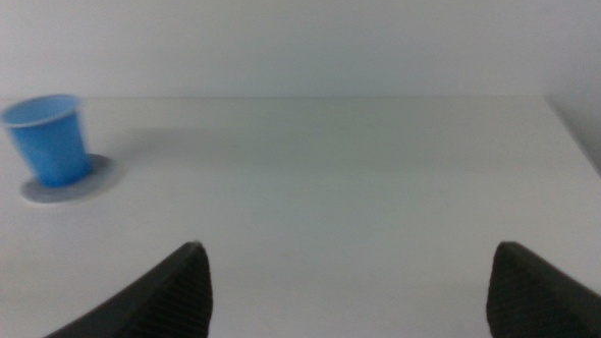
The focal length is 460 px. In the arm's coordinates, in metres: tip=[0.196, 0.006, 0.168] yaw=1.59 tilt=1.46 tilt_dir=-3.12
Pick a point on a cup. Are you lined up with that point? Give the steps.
Cup: at (39, 119)
Where the gripper would land if lowered vertically: below the picture
Gap right in the picture: about -0.291 m
Gap up in the picture: about 0.328 m
Picture right, in the arm's axes = (cos(yaw), sin(yaw)) = (cos(1.59), sin(1.59)) = (-0.019, 1.000)
Picture up, in the arm's axes = (-sin(yaw), cos(yaw)) = (-1.000, -0.019)
Move = gap right * picture right + gap up * picture up = -0.291 * (-0.019, 1.000) + 0.328 * (-1.000, -0.019) = (-0.322, -0.297) m
Target = tip + move = (0.196, 0.006) + (-0.322, -0.297) = (-0.126, -0.291) m
Distance to move = sqrt((-0.322)^2 + (-0.297)^2) = 0.438 m
Lined up (within 0.02 m)? 0.438 >= 0.02, so no
